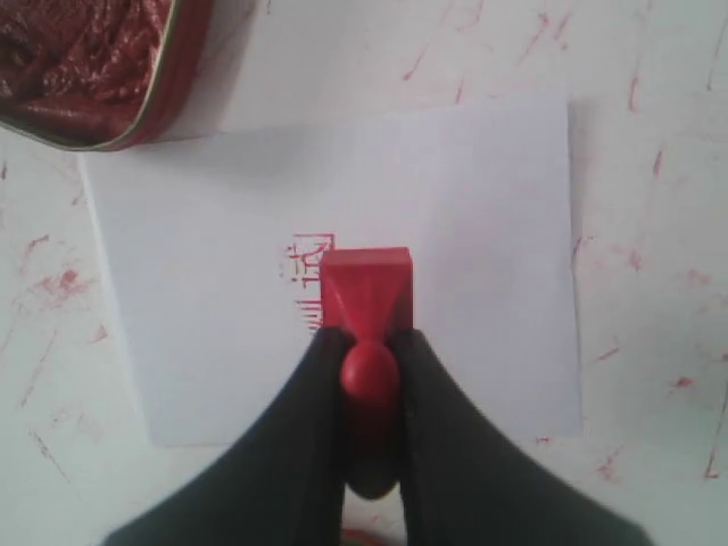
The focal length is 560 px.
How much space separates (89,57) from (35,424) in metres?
0.13

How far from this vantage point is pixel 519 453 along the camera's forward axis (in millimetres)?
75

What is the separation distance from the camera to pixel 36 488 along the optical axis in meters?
0.21

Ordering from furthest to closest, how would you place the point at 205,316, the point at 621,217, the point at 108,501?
the point at 108,501 > the point at 205,316 > the point at 621,217

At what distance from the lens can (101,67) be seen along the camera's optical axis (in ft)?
0.56

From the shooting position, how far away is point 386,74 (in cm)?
16.6

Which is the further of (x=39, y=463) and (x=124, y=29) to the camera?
(x=39, y=463)

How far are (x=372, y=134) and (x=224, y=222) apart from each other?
0.183ft

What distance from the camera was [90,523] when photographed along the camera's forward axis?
21.3cm

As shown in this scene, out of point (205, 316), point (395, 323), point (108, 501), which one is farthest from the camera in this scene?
point (108, 501)

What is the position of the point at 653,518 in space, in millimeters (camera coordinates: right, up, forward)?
(90, -84, 176)

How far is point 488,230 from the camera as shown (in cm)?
16.9

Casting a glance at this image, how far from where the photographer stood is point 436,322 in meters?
0.18

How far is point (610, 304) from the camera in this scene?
16.7cm

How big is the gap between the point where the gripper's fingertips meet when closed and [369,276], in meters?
0.03

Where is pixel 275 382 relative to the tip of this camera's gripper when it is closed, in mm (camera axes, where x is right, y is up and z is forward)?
(-31, -11, 69)

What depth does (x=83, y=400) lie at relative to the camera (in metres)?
0.20

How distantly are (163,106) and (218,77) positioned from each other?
21 millimetres

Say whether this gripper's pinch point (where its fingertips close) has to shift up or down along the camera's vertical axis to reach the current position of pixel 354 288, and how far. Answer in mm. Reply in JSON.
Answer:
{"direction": "up", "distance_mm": 26}

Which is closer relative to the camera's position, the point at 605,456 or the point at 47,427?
the point at 605,456

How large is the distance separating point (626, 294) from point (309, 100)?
110 millimetres

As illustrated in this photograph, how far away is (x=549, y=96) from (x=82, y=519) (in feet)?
0.73

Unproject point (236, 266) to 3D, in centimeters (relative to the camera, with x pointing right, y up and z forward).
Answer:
(-4.2, -0.6, 18.4)

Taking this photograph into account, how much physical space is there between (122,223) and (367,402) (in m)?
0.13

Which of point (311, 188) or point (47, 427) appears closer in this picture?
point (311, 188)

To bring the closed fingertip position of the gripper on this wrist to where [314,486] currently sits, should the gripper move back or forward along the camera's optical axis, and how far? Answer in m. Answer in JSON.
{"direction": "back", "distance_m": 0.049}

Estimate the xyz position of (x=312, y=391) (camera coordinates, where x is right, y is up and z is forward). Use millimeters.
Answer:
(-8, -23, 93)
